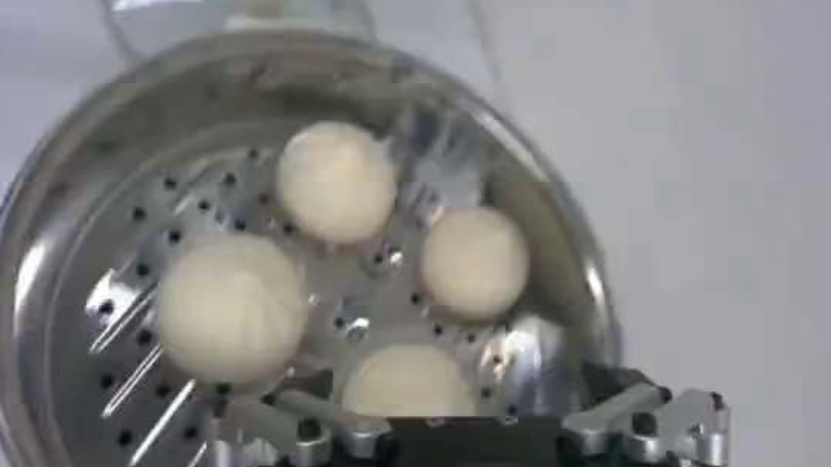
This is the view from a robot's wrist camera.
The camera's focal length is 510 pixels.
lens-to-baozi near (233, 309) distance (centimeters):
24.0
the baozi near (233, 309) breadth (centimeters):
7.1
measured depth of the steamer near (54, 238) (centimeters):
23.7
